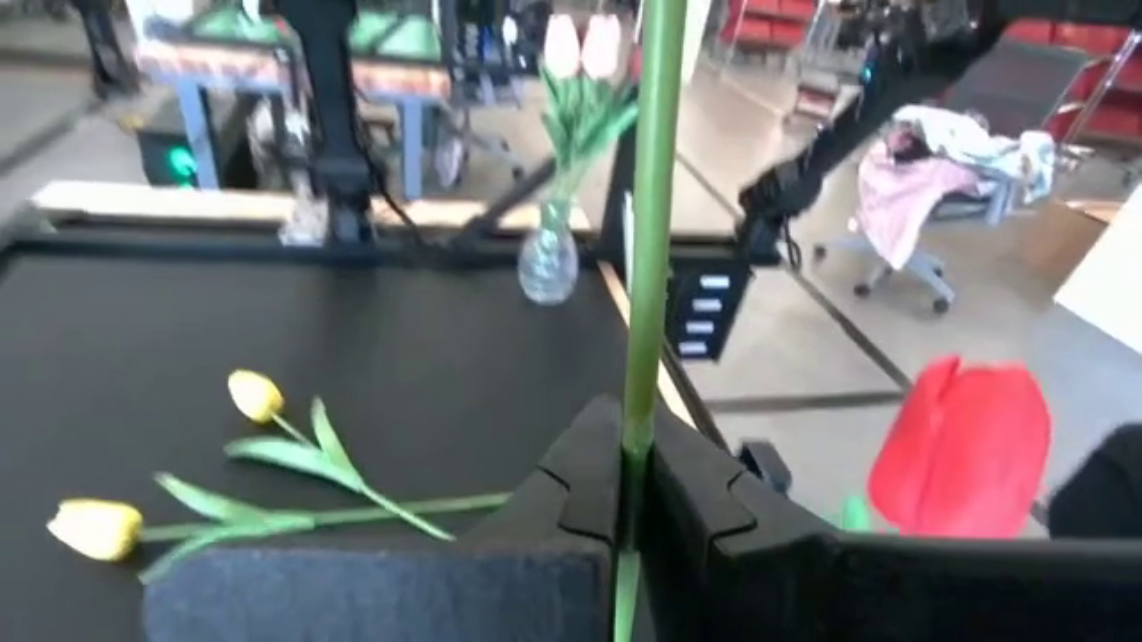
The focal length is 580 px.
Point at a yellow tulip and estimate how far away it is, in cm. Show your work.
Position in the image: (97, 525)
Opposite edges: (88, 557), (99, 500)
Size in pixels = sqrt((99 - 88)^2 + (557 - 500)^2) = 58 px
Actual size: about 3.6 cm
Distance from the camera = focal length * actual size / size in pixels = 580 * 3.6 / 58 = 36.0 cm
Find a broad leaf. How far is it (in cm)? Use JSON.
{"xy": [211, 505], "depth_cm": 41.6}
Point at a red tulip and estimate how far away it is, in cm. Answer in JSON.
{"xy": [960, 460], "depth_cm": 12.3}
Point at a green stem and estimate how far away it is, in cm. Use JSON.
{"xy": [359, 516], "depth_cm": 44.0}
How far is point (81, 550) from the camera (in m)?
0.38
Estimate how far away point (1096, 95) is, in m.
3.78
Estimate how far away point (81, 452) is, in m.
0.45
